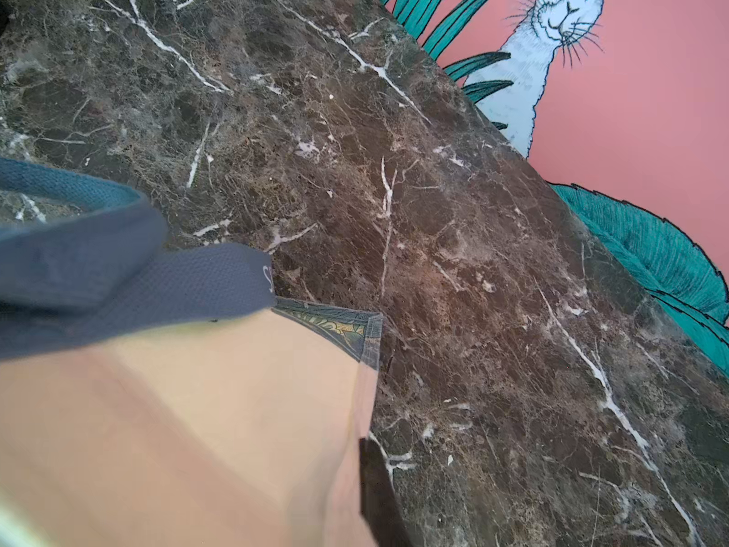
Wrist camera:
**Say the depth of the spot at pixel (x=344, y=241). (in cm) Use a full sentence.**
From where the picture was taken, the spot at pixel (x=344, y=241) is about 34.6 centimetres away.

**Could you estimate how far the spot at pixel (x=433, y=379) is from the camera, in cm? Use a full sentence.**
From the viewpoint of this photo, the spot at pixel (x=433, y=379) is 31.6 centimetres away.

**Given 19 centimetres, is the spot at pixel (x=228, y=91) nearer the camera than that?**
no

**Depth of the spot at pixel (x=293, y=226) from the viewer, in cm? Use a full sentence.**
The spot at pixel (x=293, y=226) is at a depth of 33.9 centimetres.

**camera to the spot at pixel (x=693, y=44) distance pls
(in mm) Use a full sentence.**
Measured from the camera, the spot at pixel (x=693, y=44) is 285 millimetres away.

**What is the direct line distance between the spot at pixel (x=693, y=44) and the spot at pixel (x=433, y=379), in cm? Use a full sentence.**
The estimated distance from the spot at pixel (x=433, y=379) to the spot at pixel (x=693, y=44) is 35.6 centimetres.

